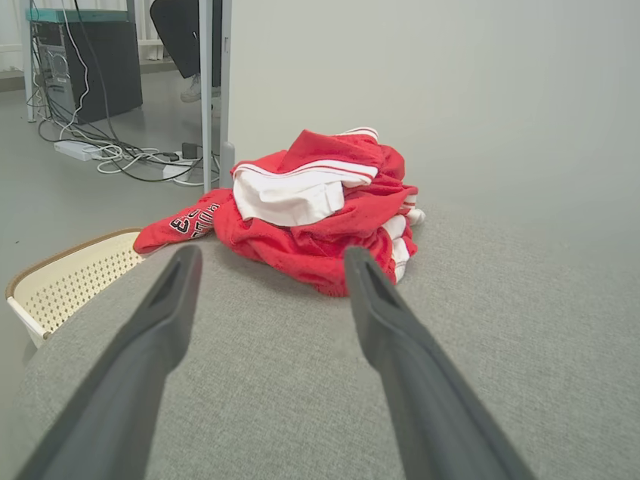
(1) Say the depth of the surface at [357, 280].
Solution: The depth is 95 mm.
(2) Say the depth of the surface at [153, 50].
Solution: The depth is 2919 mm.
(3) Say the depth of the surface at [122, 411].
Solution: The depth is 59 mm.
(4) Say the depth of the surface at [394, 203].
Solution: The depth is 320 mm.
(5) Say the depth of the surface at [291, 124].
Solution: The depth is 920 mm.
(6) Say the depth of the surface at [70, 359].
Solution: The depth is 254 mm.
